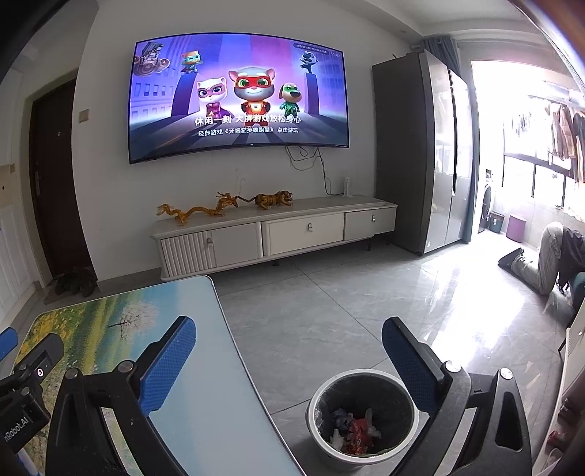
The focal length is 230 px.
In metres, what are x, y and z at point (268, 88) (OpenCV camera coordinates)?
(-0.133, -1.083, 1.169)

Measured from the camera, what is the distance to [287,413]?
60.4 cm

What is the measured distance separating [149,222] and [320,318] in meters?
1.181

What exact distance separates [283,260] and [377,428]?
1305 millimetres

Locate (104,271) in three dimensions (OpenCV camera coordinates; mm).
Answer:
(-1313, 114, 1199)

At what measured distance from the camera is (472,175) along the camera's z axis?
1.646m

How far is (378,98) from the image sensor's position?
5.091 ft

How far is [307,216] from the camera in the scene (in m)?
1.407

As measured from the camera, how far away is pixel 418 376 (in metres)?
0.068

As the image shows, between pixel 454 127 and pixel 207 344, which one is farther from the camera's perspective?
pixel 454 127

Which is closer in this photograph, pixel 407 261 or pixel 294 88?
pixel 294 88

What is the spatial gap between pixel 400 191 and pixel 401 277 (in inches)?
30.64

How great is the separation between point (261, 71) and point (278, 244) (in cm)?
117.3

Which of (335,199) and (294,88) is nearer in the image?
(294,88)

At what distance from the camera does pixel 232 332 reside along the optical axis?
38.30 inches

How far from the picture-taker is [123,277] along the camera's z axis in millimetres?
1268

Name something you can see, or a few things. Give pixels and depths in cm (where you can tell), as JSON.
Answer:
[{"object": "person", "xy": [545, 256]}, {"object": "white TV cabinet", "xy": [278, 231], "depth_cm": 136.0}, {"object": "grey tiled floor", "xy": [329, 315], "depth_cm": 107.7}, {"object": "tiger figurine", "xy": [274, 200], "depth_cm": 142.7}, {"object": "tabletop", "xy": [205, 385], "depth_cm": 25.4}, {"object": "wall-mounted television", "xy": [238, 95], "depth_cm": 111.7}]

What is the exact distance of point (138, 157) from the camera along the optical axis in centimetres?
101.3
